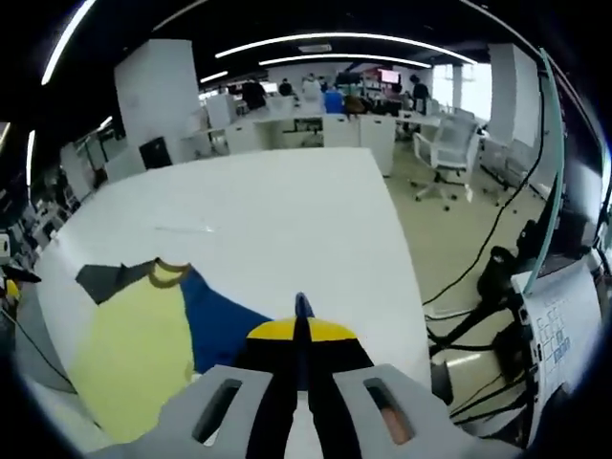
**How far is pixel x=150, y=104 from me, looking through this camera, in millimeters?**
~1919 millimeters

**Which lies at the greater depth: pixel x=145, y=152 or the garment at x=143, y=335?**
Pixel x=145, y=152

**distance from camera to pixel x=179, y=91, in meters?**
~2.253 meters

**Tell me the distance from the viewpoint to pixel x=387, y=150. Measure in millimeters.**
~2007 millimeters

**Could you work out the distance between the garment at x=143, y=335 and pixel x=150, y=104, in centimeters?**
~329.3 centimeters

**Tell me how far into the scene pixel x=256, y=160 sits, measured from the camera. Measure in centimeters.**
~86.5 centimeters

